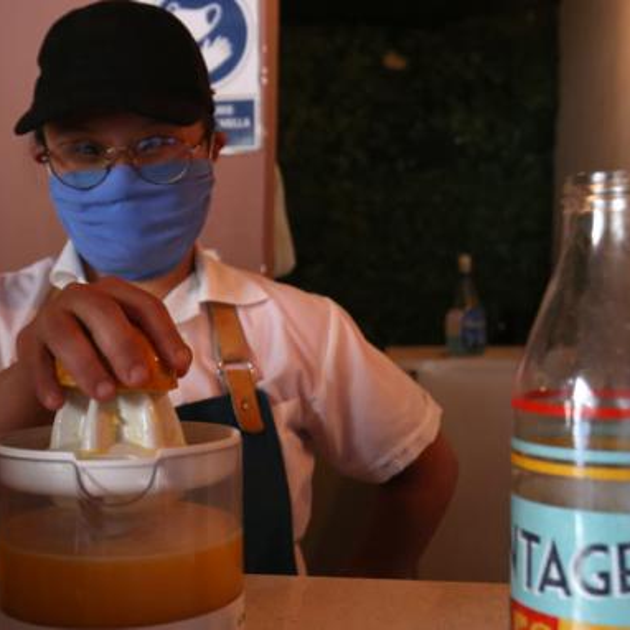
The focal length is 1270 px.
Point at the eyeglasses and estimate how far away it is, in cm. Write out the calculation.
Location: (136, 155)
Endpoints: (42, 160), (211, 149)
Apparent size = √((211 − 42)² + (160 − 149)²) = 169 px
Real size ≈ 14.1 cm
Depth = focal length × real size / apparent size = 1270 × 14.1 / 169 = 106.0 cm
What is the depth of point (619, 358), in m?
0.702
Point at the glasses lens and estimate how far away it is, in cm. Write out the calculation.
Location: (79, 164)
Endpoints: (50, 159), (108, 167)
Apparent size = √((108 − 50)² + (167 − 159)²) = 59 px
Real size ≈ 4.8 cm
Depth = focal length × real size / apparent size = 1270 × 4.8 / 59 = 103.3 cm
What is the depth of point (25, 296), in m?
1.156
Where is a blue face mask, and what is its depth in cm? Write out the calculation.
Location: (136, 220)
Endpoints: (63, 226), (206, 211)
Apparent size = √((206 − 63)² + (226 − 211)²) = 144 px
Real size ≈ 12.0 cm
Depth = focal length × real size / apparent size = 1270 × 12.0 / 144 = 105.8 cm
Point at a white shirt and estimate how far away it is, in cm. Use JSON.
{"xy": [282, 347], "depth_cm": 113.2}
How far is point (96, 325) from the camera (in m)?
0.738
